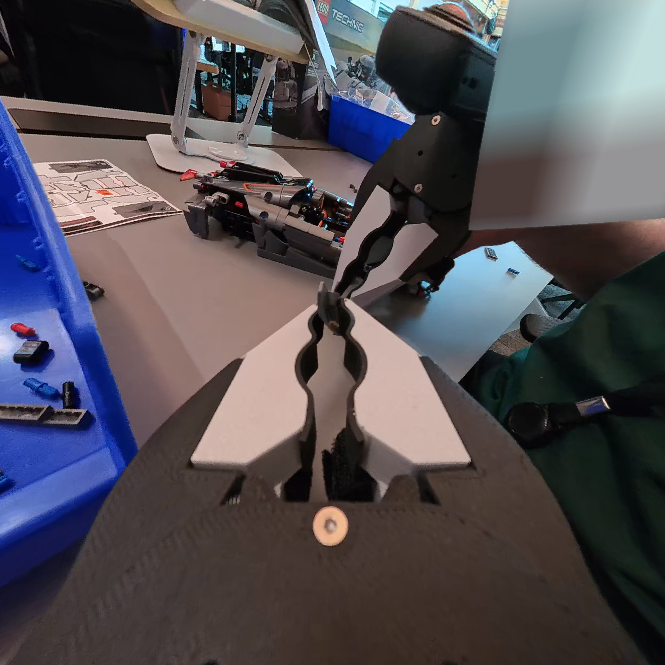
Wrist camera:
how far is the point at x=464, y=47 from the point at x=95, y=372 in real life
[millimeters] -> Approx. 166 millimeters
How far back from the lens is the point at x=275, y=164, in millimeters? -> Approx. 512 millimeters
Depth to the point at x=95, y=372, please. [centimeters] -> Approx. 7.1 centimeters
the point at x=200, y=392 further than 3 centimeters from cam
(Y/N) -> Y
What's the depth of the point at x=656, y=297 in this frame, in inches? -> Approx. 7.2 inches
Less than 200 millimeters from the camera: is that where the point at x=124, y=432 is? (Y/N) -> Y
